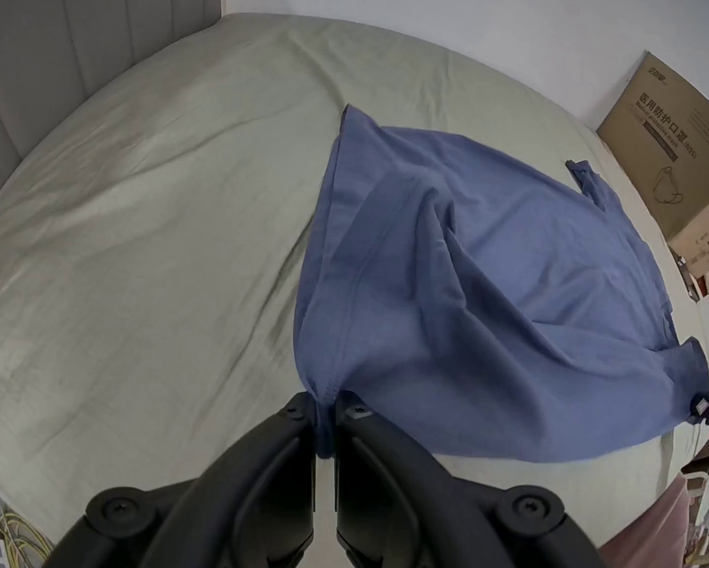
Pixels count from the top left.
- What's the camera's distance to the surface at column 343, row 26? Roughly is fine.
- about 587 mm
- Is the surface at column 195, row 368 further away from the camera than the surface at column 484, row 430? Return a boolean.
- false
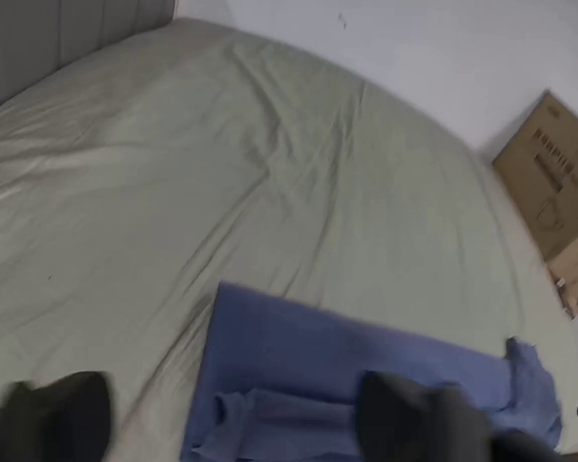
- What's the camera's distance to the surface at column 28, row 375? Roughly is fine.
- about 115 mm
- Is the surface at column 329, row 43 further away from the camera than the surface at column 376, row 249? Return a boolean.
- true
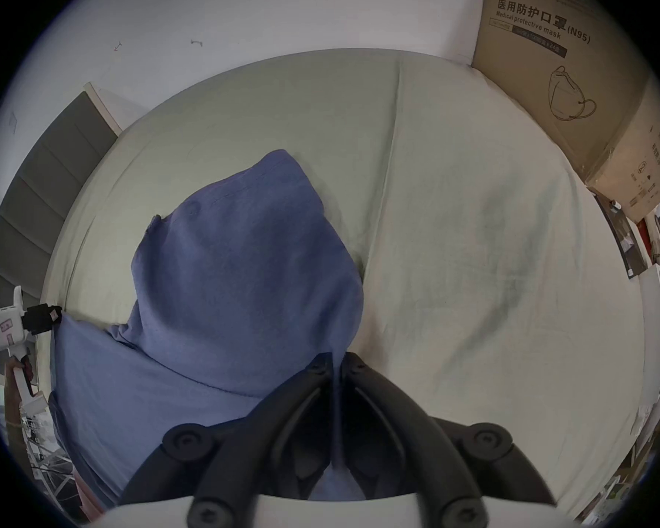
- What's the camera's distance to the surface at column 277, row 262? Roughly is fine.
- about 139 mm
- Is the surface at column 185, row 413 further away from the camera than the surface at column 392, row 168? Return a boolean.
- false
